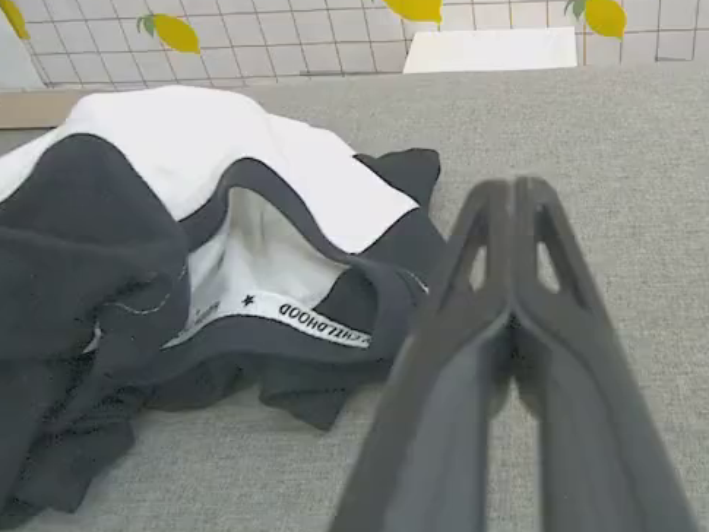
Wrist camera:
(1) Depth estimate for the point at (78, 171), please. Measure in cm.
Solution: about 25.4 centimetres
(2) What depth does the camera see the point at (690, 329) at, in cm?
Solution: about 26.6 centimetres
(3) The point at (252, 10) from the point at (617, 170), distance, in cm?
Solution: about 77.2 centimetres
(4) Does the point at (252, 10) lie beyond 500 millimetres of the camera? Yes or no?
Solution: yes
